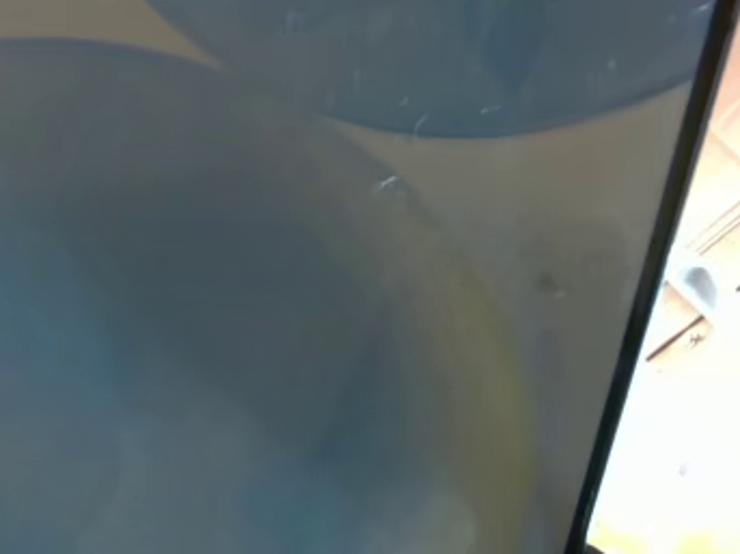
Query: Length of the straight line joining pixel (320, 149) and pixel (497, 177), in inches? Number only.
Result: 0.7
Query: Length of the straight line joining pixel (5, 22) and pixel (559, 195), in inches? Number only.
Result: 2.2
Query: Length of the straight line joining pixel (102, 518) and pixel (231, 212), in inches? Number only.
Result: 1.6
Query: So is pixel (559, 195) further from the camera than 2 inches, would you say?
Result: Yep
Query: I want to know how far pixel (497, 177) is from the camera. I need it in inches. Number only.
Result: 2.8
Query: What distance separates pixel (231, 212) from the camera, in inches? Number only.
Result: 2.8
